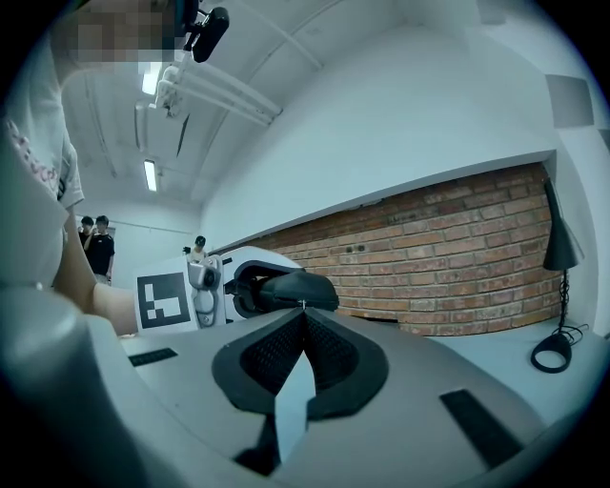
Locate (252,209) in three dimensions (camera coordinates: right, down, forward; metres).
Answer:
(-0.537, -0.318, 1.396)

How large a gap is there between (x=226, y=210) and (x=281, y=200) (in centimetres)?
129.7

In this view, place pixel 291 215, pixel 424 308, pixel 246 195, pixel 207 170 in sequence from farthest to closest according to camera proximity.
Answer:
1. pixel 207 170
2. pixel 246 195
3. pixel 291 215
4. pixel 424 308

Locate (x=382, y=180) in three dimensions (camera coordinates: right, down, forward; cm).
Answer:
(36.1, -28.0, 59.8)

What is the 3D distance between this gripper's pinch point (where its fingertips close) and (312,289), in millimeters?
37

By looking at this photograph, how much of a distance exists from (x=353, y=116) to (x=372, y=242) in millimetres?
798

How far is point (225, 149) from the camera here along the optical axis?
2.04m

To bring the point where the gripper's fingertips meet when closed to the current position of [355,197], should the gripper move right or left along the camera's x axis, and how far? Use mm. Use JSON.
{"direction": "right", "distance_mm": 257}

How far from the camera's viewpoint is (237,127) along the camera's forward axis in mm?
1695

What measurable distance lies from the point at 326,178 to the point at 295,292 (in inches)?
31.94

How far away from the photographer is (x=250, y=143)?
175.7 cm

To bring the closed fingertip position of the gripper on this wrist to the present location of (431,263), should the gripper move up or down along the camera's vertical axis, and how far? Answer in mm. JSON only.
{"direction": "down", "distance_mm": 49}

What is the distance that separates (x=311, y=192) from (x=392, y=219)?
0.50 metres

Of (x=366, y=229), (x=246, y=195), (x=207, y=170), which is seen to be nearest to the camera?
(x=366, y=229)

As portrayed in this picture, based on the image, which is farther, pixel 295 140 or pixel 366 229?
pixel 295 140

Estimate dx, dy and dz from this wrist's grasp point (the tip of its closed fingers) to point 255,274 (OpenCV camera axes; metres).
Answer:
(-0.065, -0.004, 0.095)

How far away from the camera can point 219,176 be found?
100.24 inches

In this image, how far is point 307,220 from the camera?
0.97 m

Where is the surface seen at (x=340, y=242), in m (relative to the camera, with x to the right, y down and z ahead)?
(0.216, 0.012, 0.859)

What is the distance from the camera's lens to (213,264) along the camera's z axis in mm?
154

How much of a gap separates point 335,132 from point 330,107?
31.8 cm

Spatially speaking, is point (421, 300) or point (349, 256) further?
point (349, 256)

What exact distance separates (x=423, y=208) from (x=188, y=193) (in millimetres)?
4366

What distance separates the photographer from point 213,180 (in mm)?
2724

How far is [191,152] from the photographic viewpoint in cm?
194.4

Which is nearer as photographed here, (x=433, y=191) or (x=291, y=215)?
(x=433, y=191)

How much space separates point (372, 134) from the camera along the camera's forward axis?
2.100ft
